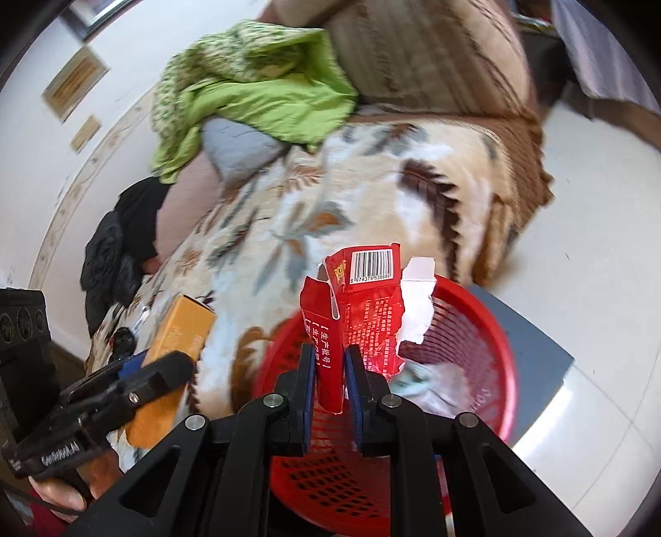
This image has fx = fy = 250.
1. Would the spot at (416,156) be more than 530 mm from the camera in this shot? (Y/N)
N
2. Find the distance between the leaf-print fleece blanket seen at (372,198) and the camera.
about 299 mm
